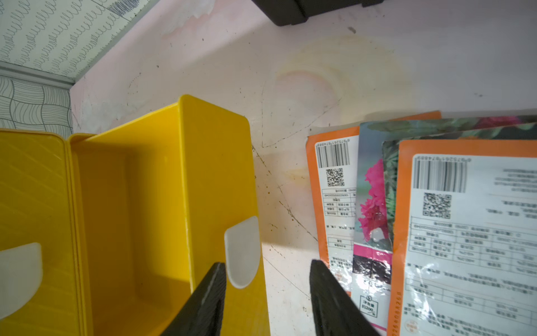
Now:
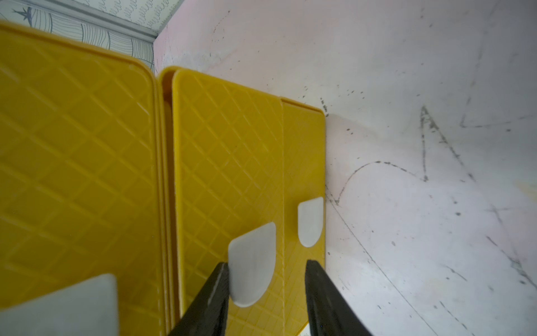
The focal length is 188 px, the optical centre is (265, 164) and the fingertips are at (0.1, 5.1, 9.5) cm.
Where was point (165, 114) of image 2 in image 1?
[73, 159]
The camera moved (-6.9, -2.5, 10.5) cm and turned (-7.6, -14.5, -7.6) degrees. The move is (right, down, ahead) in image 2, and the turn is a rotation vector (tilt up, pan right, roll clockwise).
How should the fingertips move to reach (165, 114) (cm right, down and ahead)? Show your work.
In image 1: (73, 159)
Lens distortion: small
With the camera's turn undone = (73, 159) rotated by (7.6, 14.5, 7.6) degrees = (152, 119)
Parallax in x = 152 - 165 = -13 px
Pixels from centre = 152 - 265 = -113 px
Depth = (focal length × move right - pixels from centre × move ahead) / parallax = (188 × (-6.9) - (-113) × 10.5) / (-13) = (-1297.2 - (-1186.5)) / (-13) = -110.7 / (-13) = 8.5 cm
Right of the camera ≈ -4.5 cm
Down from the camera ≈ -2.1 cm
From the fingertips = (right, down, depth) - fingertips = (-4.5, -2.1, 8.5) - (0.1, 5.1, 9.5) = (-4.6, -7.2, -1.0) cm
Between the fingers? no
